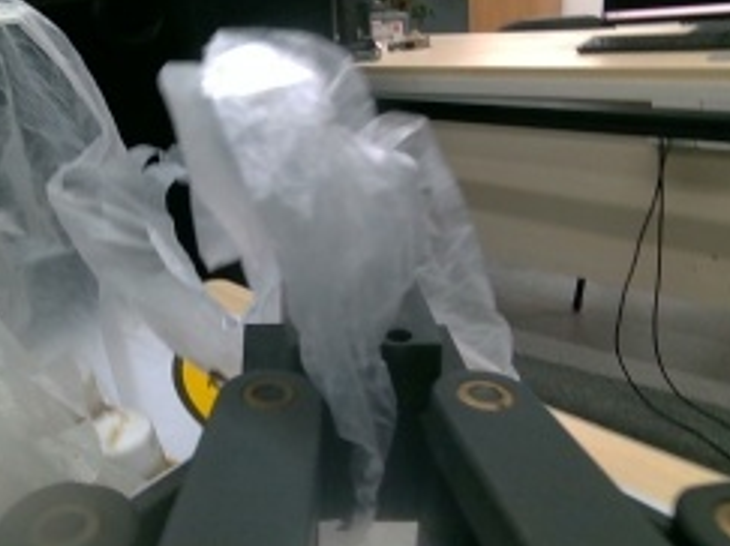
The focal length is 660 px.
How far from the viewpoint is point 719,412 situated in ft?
5.298

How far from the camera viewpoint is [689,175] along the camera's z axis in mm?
1418

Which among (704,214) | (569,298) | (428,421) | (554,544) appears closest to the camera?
(554,544)

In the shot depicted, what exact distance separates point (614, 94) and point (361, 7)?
0.995 meters

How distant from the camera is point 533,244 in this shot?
1693 mm

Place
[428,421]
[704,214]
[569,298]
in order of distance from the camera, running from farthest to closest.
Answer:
[569,298] > [704,214] > [428,421]

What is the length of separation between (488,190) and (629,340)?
1.927 ft

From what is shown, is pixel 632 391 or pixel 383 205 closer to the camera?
pixel 383 205

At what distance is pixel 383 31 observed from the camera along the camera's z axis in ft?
6.978

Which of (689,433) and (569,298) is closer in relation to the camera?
(689,433)

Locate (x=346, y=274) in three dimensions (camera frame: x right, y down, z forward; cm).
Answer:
(-0.3, 0.0, 8.2)

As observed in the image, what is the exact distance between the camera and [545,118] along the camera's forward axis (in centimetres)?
114.1

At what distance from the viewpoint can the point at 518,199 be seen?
1.660 metres

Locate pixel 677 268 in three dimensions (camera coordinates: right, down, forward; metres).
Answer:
(0.671, -0.013, 1.519)

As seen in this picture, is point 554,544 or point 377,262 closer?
point 554,544

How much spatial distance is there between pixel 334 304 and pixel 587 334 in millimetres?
1994

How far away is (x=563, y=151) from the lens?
1.542m

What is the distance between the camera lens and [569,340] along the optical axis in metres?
1.947

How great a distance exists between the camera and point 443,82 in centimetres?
159.7

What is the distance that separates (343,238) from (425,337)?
0.051ft

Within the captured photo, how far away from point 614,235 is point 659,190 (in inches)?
5.80

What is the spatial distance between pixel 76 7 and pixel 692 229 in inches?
57.10

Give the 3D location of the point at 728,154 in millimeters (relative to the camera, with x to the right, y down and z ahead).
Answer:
(704, -235, 1369)
